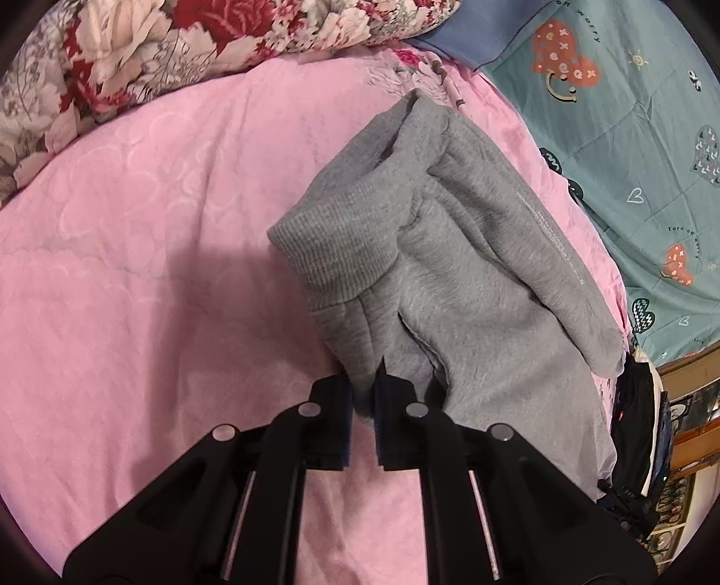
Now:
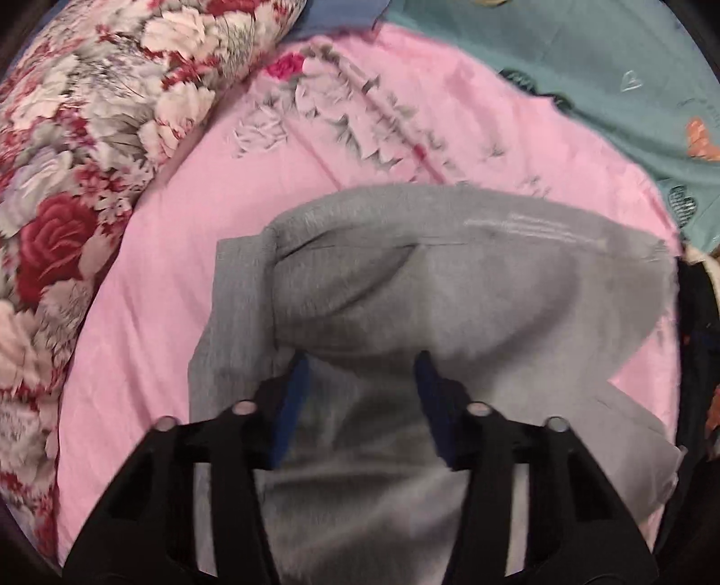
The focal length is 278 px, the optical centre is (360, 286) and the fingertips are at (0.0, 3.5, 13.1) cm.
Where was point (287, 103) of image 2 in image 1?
[409, 77]
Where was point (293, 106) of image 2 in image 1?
[411, 82]
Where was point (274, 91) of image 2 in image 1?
[398, 66]
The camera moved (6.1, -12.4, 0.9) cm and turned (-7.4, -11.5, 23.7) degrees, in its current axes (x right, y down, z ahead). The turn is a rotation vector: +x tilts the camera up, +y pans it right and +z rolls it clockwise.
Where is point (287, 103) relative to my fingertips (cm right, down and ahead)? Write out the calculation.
Match in image 1: (409, 77)
Lens distortion: too large to triangulate
Depth by eye ~ 22.0 cm
Right of the camera ~ -7.1 cm
Down from the camera ~ -17.7 cm
From the fingertips = (right, down, depth) - fingertips = (-7.1, -17.7, 22.0) - (0.0, 3.5, 13.1) = (-7.1, -21.2, 8.9) cm
Between the fingers? no
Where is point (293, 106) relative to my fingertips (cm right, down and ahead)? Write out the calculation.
Match in image 1: (411, 82)
Lens distortion: too large to triangulate
Depth by eye ~ 22.0 cm
Right of the camera ~ -6.4 cm
Down from the camera ~ -17.2 cm
From the fingertips = (right, down, depth) - fingertips = (-6.4, -17.2, 22.0) - (0.0, 3.5, 13.1) = (-6.4, -20.7, 8.9) cm
Between the fingers? no
